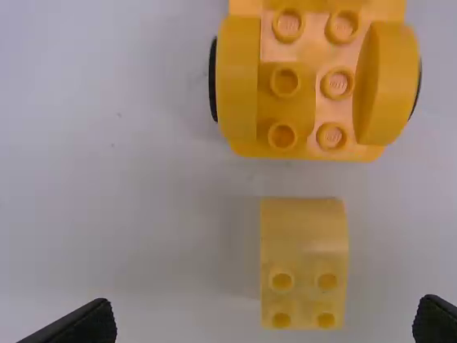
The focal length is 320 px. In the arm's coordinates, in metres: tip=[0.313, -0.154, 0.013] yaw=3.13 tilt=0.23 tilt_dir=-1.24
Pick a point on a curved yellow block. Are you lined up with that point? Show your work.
Curved yellow block: at (305, 261)
Spot straight below the gripper: (269, 283)
Error right in the picture: about 0.013 m
Error up in the picture: about 0.008 m
Picture right, in the arm's axes = (cos(yaw), sin(yaw)) = (cos(3.13), sin(3.13)) = (-1.000, 0.012)
Picture up, in the arm's axes = (-sin(yaw), cos(yaw)) = (-0.012, -1.000)
Move = error right * picture right + error up * picture up = 0.013 * (-1.000, 0.012) + 0.008 * (-0.012, -1.000) = (-0.013, -0.008) m
Target = tip + move = (0.313, -0.154) + (-0.013, -0.008) = (0.300, -0.162) m
Distance to move = sqrt((-0.013)^2 + (-0.008)^2) = 0.015 m
Lined up (within 0.02 m)? 0.015 < 0.02, so yes
